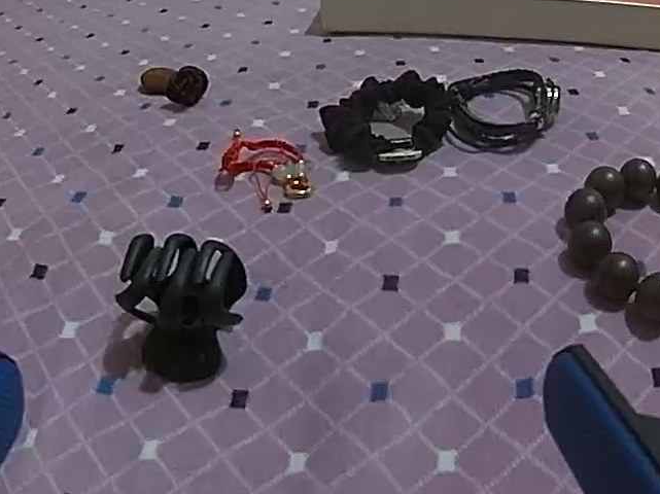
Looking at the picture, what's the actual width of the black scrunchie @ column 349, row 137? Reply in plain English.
Looks like 68 millimetres.

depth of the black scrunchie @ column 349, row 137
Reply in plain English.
Roughly 325 millimetres from the viewpoint.

